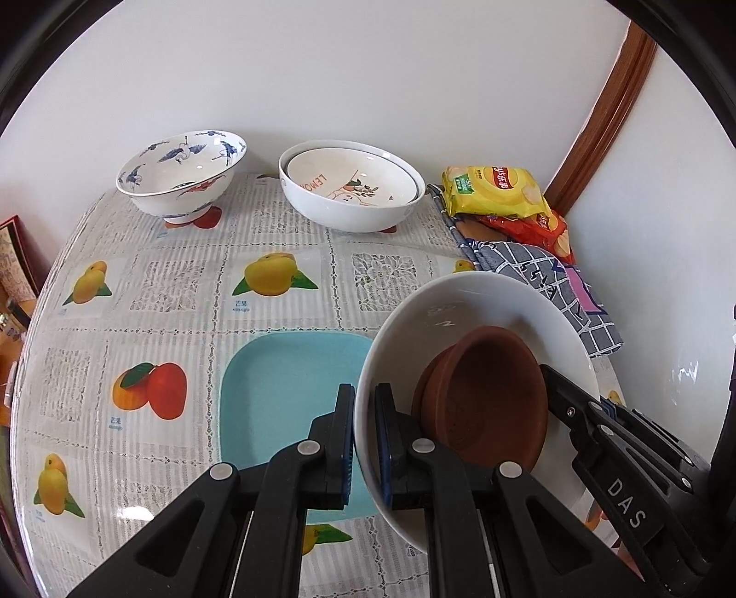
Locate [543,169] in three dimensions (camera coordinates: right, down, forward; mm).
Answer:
(420, -352, 494)

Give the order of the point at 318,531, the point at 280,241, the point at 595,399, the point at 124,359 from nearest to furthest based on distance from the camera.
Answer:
the point at 595,399 < the point at 318,531 < the point at 124,359 < the point at 280,241

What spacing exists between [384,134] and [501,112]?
23.5 cm

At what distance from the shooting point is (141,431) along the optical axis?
0.564 ft

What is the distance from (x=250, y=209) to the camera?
34.2cm

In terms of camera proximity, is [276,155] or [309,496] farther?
[276,155]

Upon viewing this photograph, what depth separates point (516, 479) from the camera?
0.196 ft

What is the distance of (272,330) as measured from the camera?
257 mm

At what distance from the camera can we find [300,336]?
219 millimetres

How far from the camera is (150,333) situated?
0.22 m

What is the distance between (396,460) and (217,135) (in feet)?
1.46

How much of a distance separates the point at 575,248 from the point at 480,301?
0.64 meters

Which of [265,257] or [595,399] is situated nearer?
[595,399]

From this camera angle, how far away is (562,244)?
1.320ft

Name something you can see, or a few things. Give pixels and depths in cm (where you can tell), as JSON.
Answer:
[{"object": "tabletop", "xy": [184, 285], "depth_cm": 25.6}, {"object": "blue plate", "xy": [285, 382], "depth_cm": 22.0}, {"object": "white bowl", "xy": [479, 322]}]

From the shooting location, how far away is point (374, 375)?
99mm

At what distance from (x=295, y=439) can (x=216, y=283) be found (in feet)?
0.58

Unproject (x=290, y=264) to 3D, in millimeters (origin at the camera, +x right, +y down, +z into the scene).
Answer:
(-79, -60, 294)
